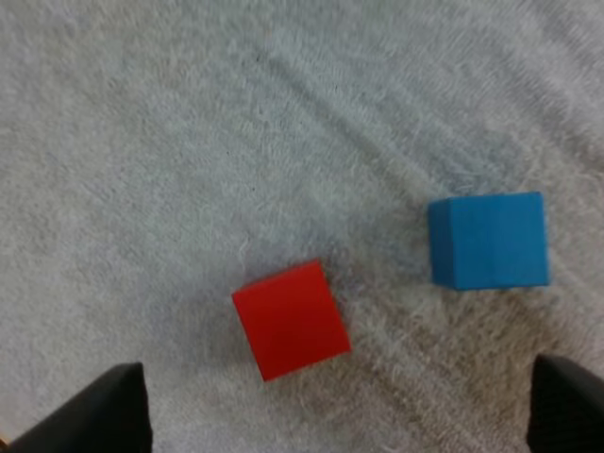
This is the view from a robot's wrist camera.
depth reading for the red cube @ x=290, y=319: 23.2 centimeters
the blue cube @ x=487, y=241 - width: 4.8 centimeters
